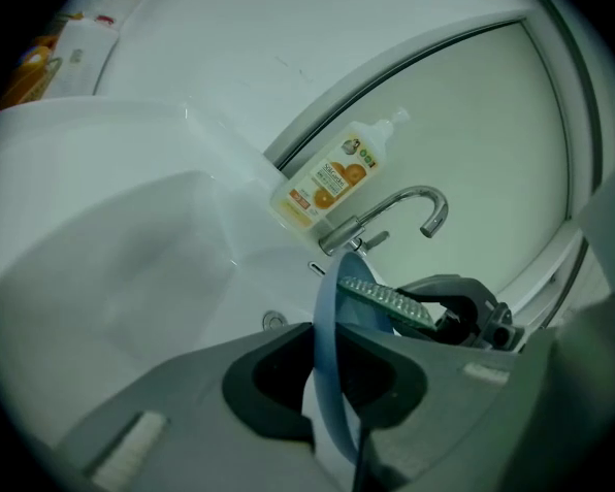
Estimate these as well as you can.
What's the length of the vector from the plate located at [328, 371] to pixel [241, 342]?
A) 57 mm
B) 14 mm
C) 7 mm
D) 28 mm
A)
In this photo, does the plate located at [328, 371] lie less than 40 mm from the point the shot was taken from?
A) No
B) Yes
A)
Find the depth of pixel [261, 153].
A) 597 mm
B) 314 mm
B)
For pixel [337, 167] and pixel [211, 246], which is farther from the camera?
A) pixel [337, 167]
B) pixel [211, 246]
B)
Could you check if pixel [241, 342] is closer to the camera than 27 mm?
A) No
B) Yes
A)
Out of pixel [277, 224] and pixel [444, 229], which one is the farther away?
A) pixel [444, 229]
B) pixel [277, 224]
A)
distance camera pixel [236, 254]
A) 296 mm
B) 162 mm
A)
